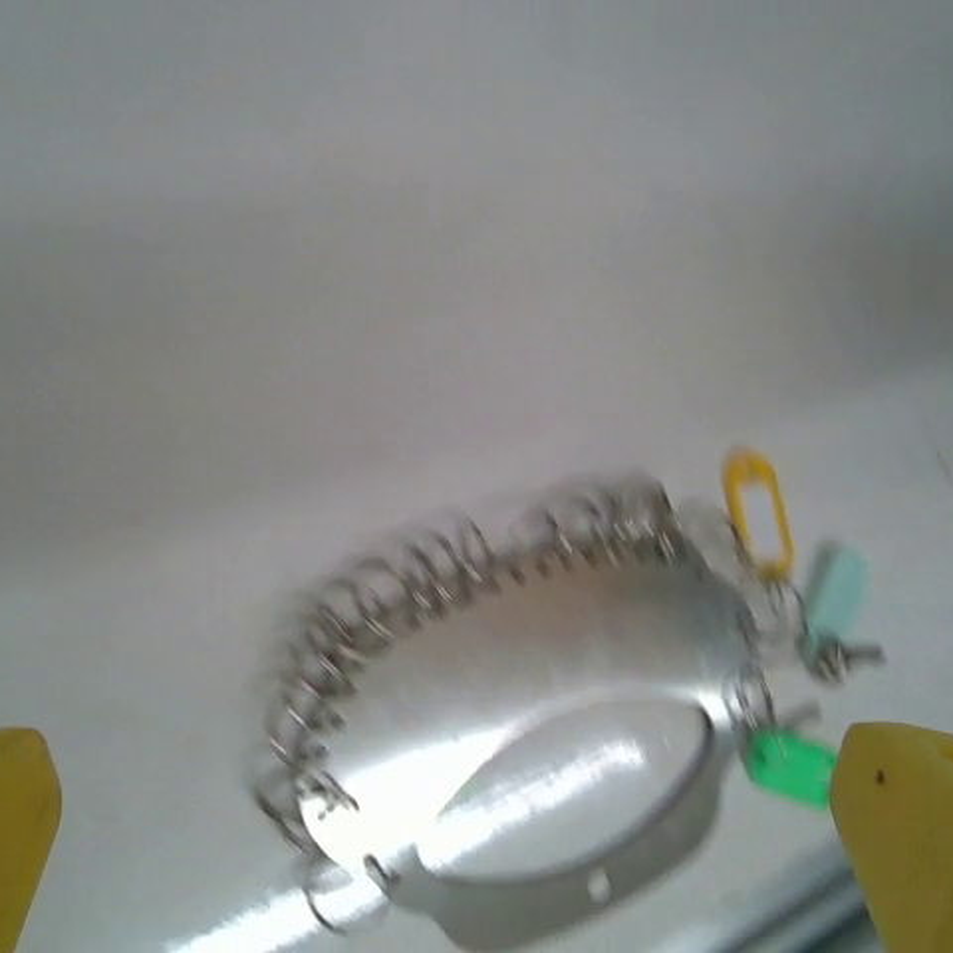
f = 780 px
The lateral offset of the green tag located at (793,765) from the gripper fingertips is 13 cm to the right.
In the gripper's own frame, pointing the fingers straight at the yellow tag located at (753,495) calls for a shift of 12 cm to the right and 6 cm down.
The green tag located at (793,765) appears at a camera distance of 29 cm.
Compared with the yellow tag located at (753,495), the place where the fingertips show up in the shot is lower.
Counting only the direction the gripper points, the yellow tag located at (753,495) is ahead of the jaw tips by 20 cm.
